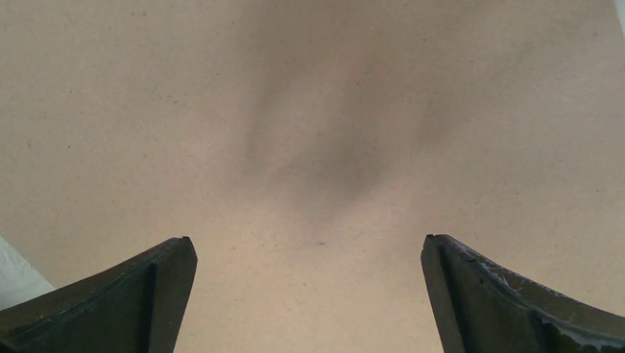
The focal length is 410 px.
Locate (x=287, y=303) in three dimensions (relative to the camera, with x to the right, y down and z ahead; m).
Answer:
(-0.013, 0.070, 0.228)

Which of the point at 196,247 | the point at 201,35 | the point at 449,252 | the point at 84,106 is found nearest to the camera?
the point at 449,252

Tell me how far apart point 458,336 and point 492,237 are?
91 mm

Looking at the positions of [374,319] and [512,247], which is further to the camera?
[374,319]

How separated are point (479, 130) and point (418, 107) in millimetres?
28

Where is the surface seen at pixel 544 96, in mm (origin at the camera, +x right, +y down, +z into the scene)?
(95, -33, 163)

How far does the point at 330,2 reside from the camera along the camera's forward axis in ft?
0.522

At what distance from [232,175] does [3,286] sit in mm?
167

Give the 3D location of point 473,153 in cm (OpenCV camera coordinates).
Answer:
(7.1, -1.0, 17.8)

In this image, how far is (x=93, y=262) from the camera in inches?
9.15

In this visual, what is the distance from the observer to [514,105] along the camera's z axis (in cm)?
16.6

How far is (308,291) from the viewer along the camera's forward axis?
8.76 inches

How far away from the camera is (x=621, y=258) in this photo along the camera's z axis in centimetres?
19.0

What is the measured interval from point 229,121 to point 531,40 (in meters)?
0.128

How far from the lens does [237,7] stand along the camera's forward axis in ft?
0.539

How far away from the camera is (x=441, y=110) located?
0.562ft

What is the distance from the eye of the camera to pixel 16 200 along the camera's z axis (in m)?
0.220

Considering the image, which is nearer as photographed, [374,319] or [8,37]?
[8,37]

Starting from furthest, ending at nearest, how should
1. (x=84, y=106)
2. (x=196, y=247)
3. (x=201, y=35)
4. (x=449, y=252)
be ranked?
(x=196, y=247)
(x=84, y=106)
(x=201, y=35)
(x=449, y=252)

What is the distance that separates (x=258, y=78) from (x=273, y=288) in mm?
113

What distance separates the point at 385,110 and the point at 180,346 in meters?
0.189

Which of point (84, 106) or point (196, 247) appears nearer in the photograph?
point (84, 106)

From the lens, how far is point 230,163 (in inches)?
7.67
